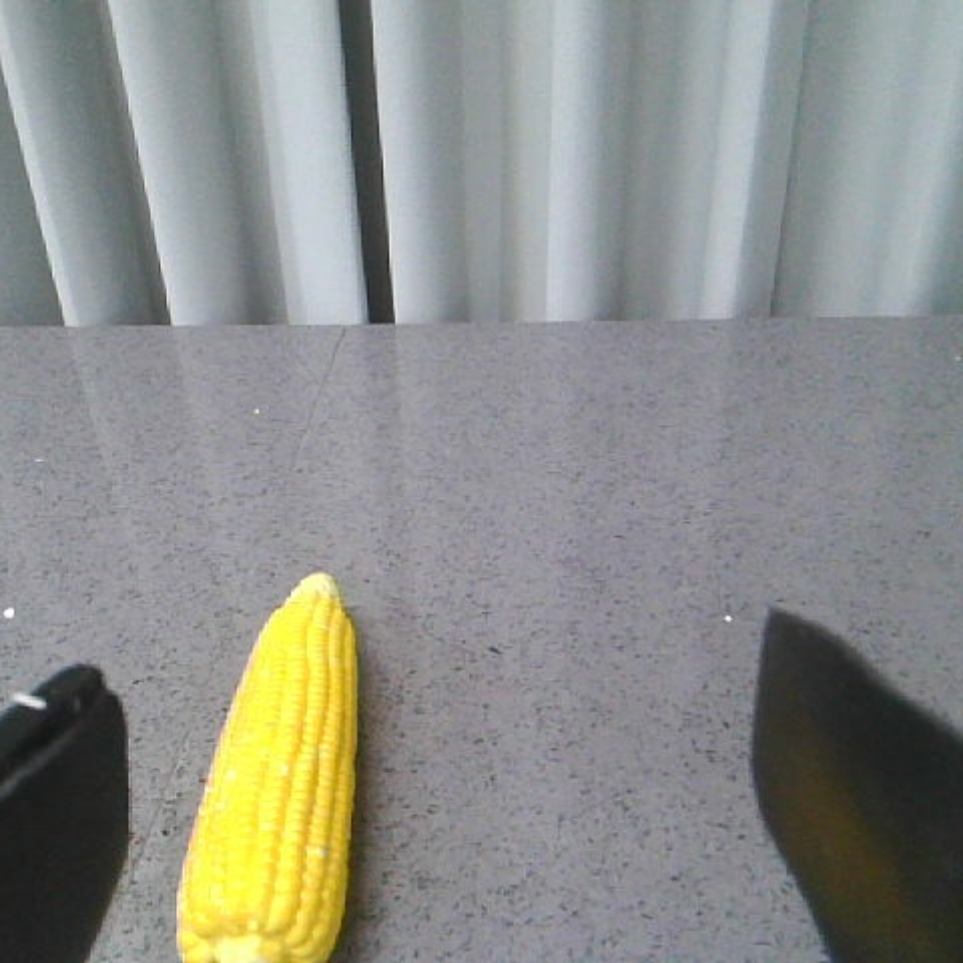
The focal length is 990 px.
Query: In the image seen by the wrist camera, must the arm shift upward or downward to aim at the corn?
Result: down
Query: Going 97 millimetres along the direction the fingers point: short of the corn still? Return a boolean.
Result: true
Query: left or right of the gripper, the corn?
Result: left
